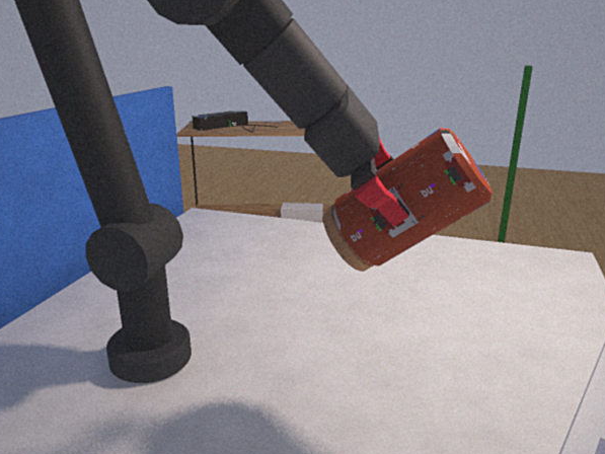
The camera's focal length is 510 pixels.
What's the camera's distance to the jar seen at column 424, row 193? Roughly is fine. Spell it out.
nineteen inches

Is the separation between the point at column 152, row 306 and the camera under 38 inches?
yes

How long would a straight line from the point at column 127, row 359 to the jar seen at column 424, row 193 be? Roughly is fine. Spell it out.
sixteen inches

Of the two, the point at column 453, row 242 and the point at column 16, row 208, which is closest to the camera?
the point at column 16, row 208

